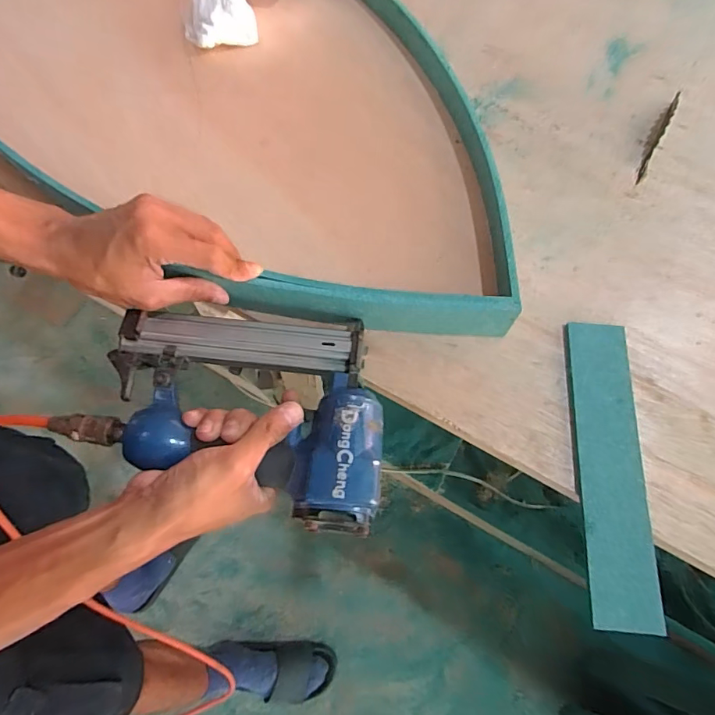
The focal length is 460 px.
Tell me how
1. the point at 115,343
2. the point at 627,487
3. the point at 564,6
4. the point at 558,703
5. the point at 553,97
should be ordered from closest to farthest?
1. the point at 627,487
2. the point at 553,97
3. the point at 564,6
4. the point at 558,703
5. the point at 115,343

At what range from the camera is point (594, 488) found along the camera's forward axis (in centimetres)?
36.2

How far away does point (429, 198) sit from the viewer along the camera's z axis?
18.00 inches

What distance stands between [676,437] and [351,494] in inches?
11.05

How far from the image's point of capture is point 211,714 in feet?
3.14

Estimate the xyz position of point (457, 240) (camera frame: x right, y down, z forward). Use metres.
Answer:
(0.094, -0.111, 0.436)

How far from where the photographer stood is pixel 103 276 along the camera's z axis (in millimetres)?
342

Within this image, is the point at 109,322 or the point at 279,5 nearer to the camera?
the point at 279,5

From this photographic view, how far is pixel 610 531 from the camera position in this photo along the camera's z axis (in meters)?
0.35

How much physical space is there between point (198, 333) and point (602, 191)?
43.0 centimetres

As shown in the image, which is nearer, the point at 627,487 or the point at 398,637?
the point at 627,487

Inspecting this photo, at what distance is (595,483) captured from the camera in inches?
14.30

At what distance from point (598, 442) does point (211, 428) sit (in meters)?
0.31

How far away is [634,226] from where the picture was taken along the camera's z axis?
0.46 metres

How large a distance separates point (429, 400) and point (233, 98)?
1.295ft

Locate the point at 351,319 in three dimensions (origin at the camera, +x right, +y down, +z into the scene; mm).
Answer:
(-5, -34, 408)

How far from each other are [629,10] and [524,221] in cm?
36.4

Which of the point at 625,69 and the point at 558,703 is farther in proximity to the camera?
the point at 558,703

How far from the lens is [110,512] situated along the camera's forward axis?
0.31m

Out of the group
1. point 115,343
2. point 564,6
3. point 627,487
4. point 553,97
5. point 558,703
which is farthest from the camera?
point 115,343

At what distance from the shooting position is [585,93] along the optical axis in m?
0.53

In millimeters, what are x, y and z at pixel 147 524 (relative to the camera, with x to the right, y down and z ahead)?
(-136, 108, 297)

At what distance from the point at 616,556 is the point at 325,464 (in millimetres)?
228
